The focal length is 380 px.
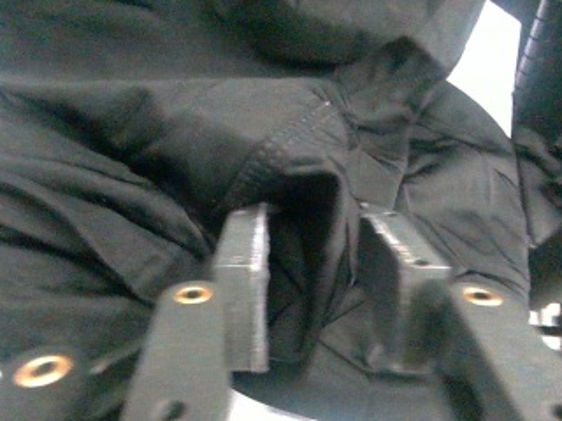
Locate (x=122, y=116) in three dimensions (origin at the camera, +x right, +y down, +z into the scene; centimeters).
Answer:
(-4.7, -2.8, 11.2)

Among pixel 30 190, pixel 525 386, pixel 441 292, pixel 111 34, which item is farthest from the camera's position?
pixel 111 34

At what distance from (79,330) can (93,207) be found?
0.032 m

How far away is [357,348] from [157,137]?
84 mm

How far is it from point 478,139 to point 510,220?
0.162 feet

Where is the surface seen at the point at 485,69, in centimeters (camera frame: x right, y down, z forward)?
(14.3, -9.9, 26.6)

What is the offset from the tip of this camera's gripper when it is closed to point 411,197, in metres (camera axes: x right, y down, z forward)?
(0.049, -0.013, 0.056)

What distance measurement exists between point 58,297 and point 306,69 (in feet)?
0.487

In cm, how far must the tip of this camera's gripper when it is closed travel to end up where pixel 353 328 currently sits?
3.1

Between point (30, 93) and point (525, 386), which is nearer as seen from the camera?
point (525, 386)

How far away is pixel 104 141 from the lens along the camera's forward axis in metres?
0.112

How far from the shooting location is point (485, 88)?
25.2 centimetres

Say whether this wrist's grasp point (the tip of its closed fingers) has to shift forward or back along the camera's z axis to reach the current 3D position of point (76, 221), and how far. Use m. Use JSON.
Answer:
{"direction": "back", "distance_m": 0.020}

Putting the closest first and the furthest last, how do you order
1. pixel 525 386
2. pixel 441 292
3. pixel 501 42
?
pixel 525 386 < pixel 441 292 < pixel 501 42

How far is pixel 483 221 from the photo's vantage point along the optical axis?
0.555 feet

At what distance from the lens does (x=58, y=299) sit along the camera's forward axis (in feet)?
0.278

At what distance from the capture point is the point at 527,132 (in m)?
0.783

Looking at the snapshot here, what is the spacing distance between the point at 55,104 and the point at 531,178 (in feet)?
2.617

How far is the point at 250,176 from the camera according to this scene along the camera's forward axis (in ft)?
0.347

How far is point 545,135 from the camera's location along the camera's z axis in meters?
0.785

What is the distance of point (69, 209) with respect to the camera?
95 millimetres

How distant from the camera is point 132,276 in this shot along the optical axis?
92 millimetres

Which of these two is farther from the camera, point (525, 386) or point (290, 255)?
point (290, 255)

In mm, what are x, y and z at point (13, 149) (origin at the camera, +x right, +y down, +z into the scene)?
(-69, -16, 97)

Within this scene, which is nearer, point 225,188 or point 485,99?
point 225,188

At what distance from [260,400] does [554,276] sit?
410 mm

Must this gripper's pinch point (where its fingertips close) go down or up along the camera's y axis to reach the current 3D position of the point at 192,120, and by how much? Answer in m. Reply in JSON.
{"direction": "up", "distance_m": 0.035}
